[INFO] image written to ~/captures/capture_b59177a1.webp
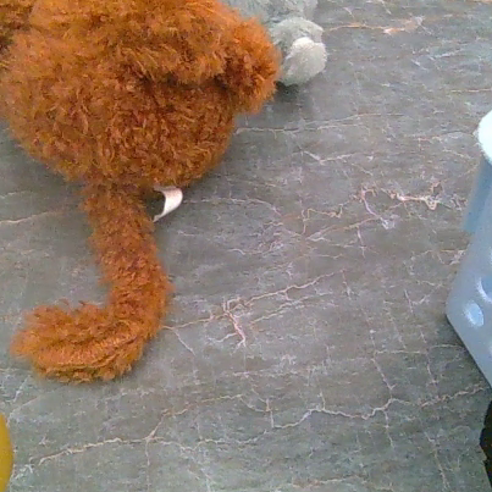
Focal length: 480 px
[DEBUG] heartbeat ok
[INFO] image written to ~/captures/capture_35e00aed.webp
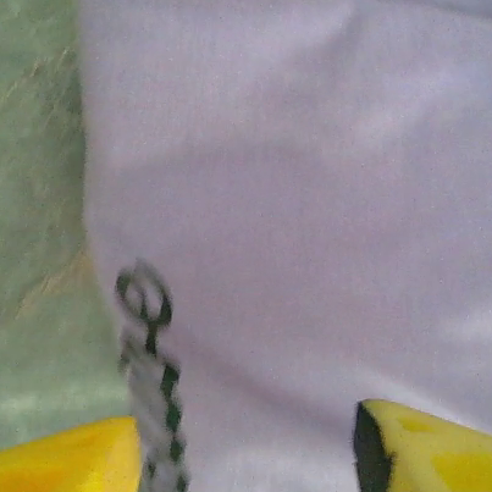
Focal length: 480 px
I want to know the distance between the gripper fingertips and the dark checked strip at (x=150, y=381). roughly 7.5 cm
